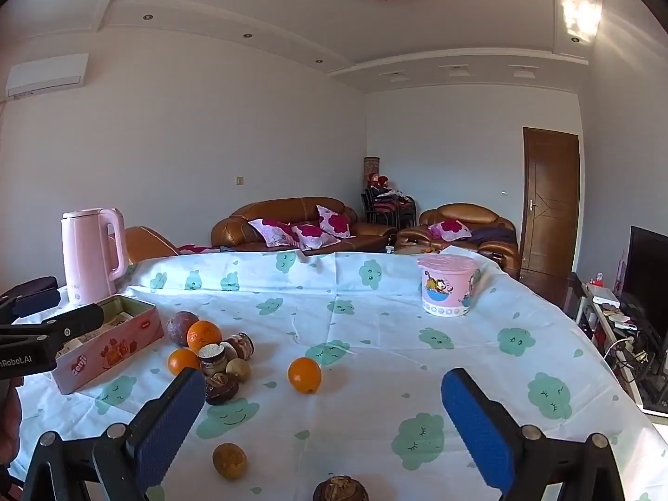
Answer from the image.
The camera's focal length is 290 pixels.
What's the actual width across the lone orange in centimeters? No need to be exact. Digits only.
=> 4
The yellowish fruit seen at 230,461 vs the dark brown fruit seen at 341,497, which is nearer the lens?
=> dark brown fruit
